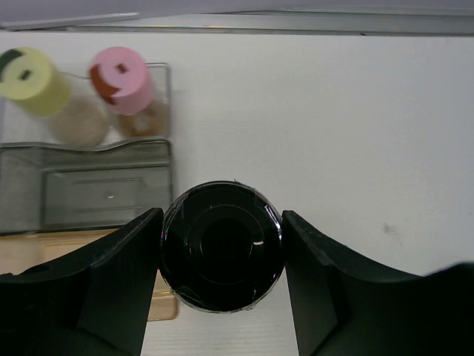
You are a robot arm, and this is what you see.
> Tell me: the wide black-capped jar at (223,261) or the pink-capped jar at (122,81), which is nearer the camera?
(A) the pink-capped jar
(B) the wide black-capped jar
B
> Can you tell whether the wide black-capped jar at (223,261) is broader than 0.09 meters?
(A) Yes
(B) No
B
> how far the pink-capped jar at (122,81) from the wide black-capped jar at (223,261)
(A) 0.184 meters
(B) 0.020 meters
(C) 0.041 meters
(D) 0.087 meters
A
